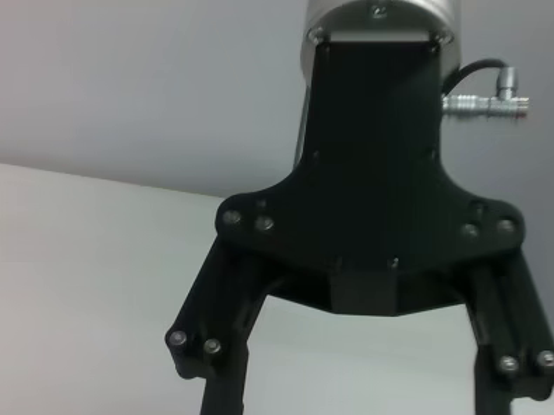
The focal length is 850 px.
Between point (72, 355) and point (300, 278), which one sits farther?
point (72, 355)

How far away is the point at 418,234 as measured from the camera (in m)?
0.248

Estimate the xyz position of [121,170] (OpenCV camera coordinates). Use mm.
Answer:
(-149, -35, 827)

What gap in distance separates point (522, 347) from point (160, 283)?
0.418 metres

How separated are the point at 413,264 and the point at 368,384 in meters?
0.307

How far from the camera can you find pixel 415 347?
59.4 centimetres

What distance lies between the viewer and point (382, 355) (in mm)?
575

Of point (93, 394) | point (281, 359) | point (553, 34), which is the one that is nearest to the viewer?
point (93, 394)

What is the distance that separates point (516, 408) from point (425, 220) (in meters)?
0.332

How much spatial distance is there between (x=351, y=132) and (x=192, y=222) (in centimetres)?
49.0

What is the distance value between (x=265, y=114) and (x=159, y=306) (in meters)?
0.275

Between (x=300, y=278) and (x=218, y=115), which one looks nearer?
(x=300, y=278)

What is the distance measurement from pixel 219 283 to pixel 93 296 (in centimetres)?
35.3

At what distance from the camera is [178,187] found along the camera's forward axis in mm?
832

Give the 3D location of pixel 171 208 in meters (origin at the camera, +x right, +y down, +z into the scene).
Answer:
(-0.094, 0.001, 0.766)

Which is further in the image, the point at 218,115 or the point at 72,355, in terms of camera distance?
the point at 218,115

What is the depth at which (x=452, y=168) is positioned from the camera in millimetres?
821

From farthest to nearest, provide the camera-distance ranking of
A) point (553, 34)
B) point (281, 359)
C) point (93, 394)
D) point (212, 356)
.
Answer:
point (553, 34)
point (281, 359)
point (93, 394)
point (212, 356)

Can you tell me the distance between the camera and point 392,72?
0.270 meters

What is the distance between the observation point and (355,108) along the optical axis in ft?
0.875

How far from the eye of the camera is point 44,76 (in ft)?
2.622

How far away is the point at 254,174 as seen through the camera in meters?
0.826

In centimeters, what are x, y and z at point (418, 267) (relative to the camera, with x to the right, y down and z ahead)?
(4.1, 1.7, 24.5)
